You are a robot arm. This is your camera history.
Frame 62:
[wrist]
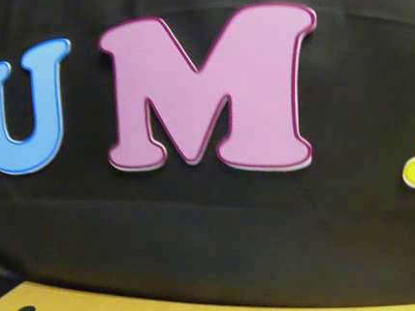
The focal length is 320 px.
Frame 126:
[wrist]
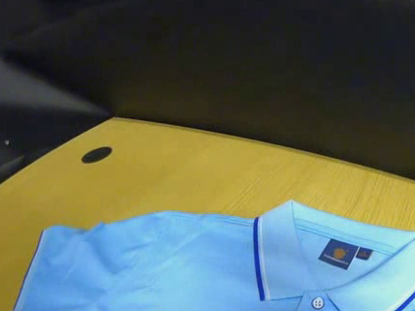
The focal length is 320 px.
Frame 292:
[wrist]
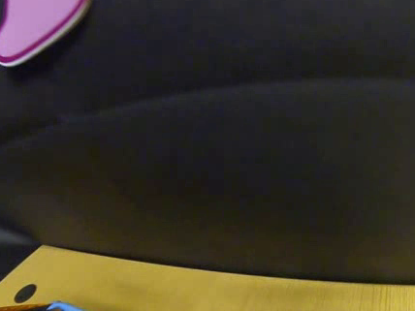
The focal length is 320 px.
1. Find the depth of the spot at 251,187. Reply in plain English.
The scene depth at the spot at 251,187 is 24 cm.
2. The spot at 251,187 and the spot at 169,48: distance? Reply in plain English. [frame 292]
The spot at 169,48 lies at a distance from the spot at 251,187 of about 14 cm.
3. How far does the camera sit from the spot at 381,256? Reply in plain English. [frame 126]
The distance between the lens and the spot at 381,256 is 23 cm.
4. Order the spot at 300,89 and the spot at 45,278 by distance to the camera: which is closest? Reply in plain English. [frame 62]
Between the spot at 300,89 and the spot at 45,278, the lens is nearest to the spot at 300,89.
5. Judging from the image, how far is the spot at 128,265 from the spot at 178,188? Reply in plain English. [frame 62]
The Euclidean distance from the spot at 128,265 to the spot at 178,188 measures 24 cm.
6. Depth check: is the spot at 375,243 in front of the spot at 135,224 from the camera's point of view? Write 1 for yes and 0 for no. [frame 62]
1
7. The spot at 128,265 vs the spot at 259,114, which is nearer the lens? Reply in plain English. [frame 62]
In the depth comparison of the spot at 128,265 and the spot at 259,114, the closer one is the spot at 259,114.
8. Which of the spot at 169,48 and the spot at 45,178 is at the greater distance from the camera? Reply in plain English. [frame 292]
Between the spot at 169,48 and the spot at 45,178, the greater distance from the camera belongs to the spot at 45,178.
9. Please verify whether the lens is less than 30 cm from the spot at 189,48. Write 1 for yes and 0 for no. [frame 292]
1
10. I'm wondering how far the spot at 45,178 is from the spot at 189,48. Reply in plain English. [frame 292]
The straight-line distance between the spot at 189,48 and the spot at 45,178 is 29 cm.
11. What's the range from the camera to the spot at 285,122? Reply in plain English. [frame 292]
The picture puts the spot at 285,122 at a depth of 20 cm.
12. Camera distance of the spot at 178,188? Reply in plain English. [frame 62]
The range from the camera to the spot at 178,188 is 53 cm.
